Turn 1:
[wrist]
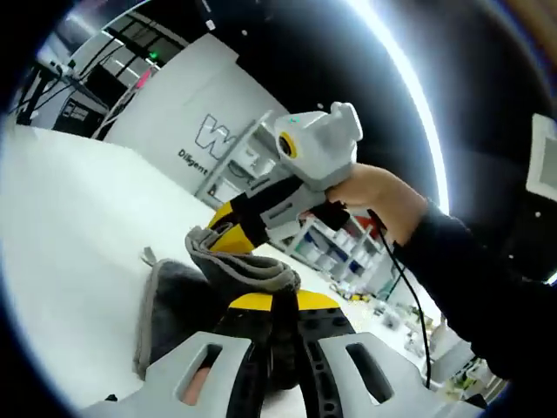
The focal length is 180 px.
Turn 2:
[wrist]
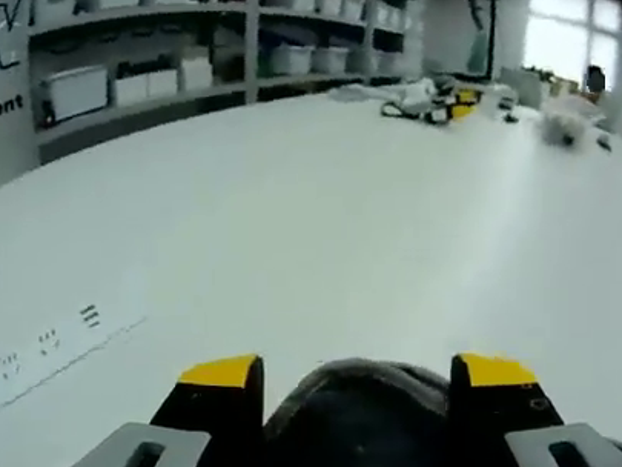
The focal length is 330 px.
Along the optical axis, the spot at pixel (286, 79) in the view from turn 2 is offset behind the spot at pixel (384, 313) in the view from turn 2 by 2.38 m.
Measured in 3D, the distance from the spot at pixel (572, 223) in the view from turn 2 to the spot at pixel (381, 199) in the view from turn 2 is 0.24 m.
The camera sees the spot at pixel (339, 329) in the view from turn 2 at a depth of 0.20 m.
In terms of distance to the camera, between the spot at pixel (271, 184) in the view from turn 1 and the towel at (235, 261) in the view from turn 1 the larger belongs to the spot at pixel (271, 184) in the view from turn 1.
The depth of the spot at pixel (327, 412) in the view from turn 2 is 0.12 m.
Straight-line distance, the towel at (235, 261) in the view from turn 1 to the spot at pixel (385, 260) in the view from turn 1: 6.26 m.
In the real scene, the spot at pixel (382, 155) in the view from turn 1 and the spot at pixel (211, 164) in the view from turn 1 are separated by 2.70 m, point to point.
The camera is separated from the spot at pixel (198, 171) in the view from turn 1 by 2.46 m.
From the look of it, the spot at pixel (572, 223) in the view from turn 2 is 0.29 m from the camera.
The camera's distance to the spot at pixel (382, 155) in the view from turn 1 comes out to 2.63 m.
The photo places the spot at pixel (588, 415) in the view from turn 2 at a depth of 0.11 m.
